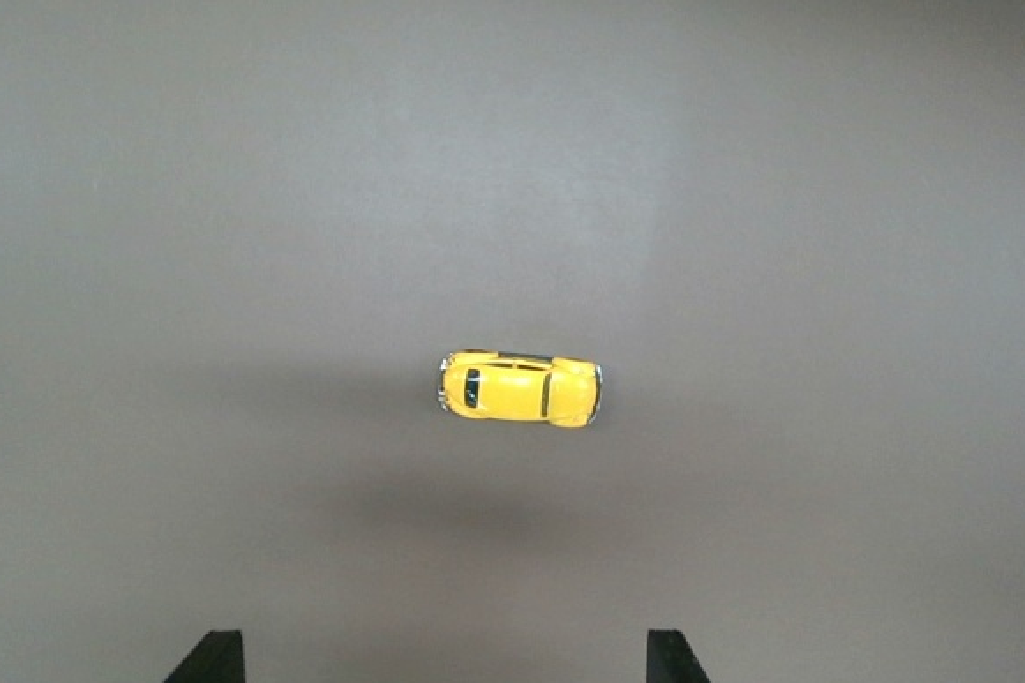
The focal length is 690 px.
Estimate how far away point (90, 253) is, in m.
0.459
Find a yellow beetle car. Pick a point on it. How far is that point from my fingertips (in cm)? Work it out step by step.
Where the fingertips would meet: at (447, 644), depth ≈ 16.4 cm
Yellow beetle car: at (482, 385), depth ≈ 44.1 cm
Forward = object depth - fingertip depth = 44.1 - 16.4 = 27.7 cm
Right of the fingertips ≈ 0.5 cm
Down from the fingertips ≈ -6.2 cm
Total distance = √(forward² + right² + down²) = √(27.7² + 0.5² + (-6.2)²) = 28.4 cm
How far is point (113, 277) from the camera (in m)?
0.462
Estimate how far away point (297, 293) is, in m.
0.465
